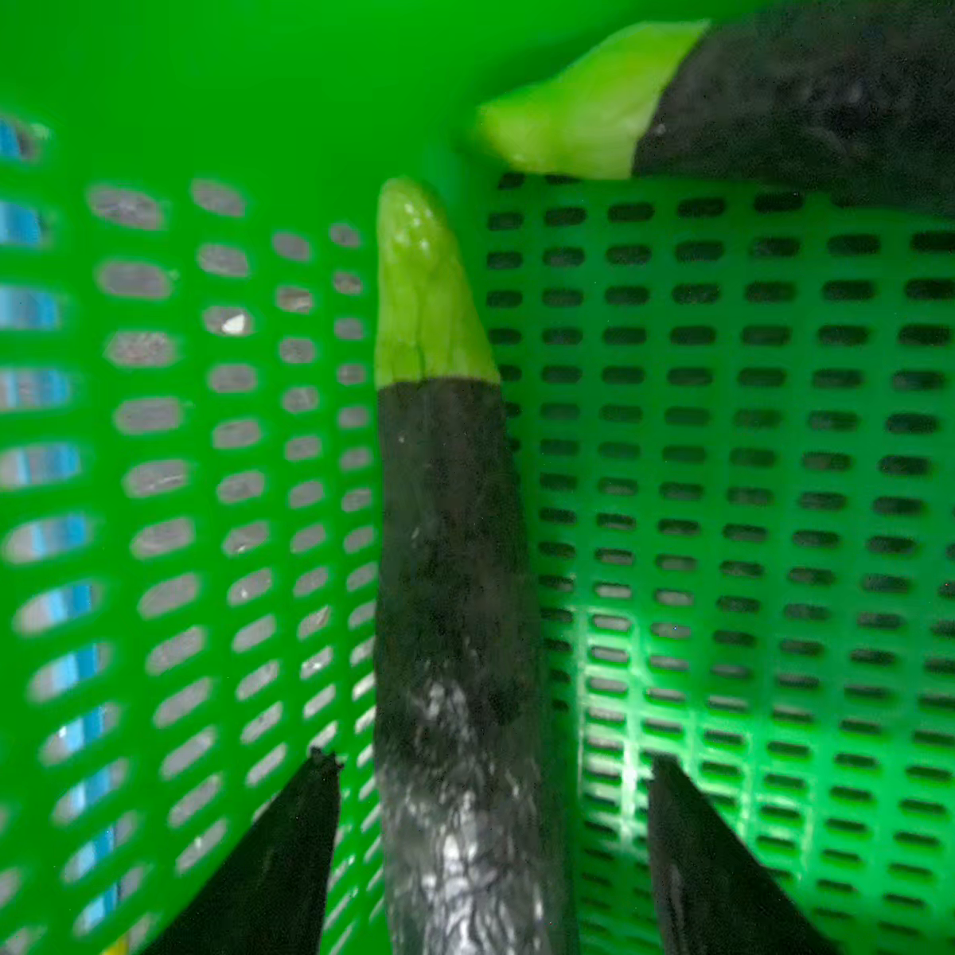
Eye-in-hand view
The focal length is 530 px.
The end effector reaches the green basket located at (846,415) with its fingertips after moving 5.9 cm right, 5.6 cm up and 2.5 cm forward.
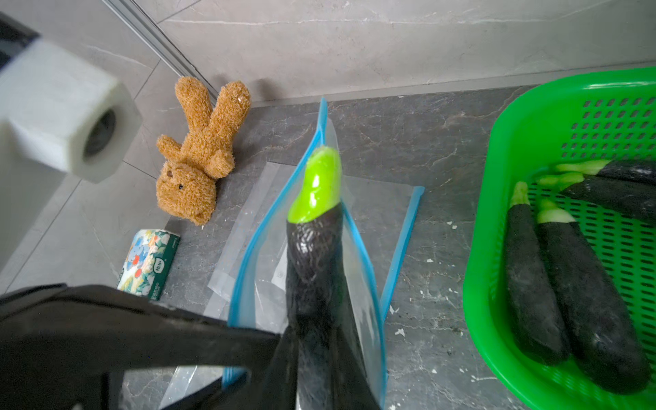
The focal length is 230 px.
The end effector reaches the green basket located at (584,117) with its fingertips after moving 25.7 cm right, 6.0 cm up and 17.3 cm forward.
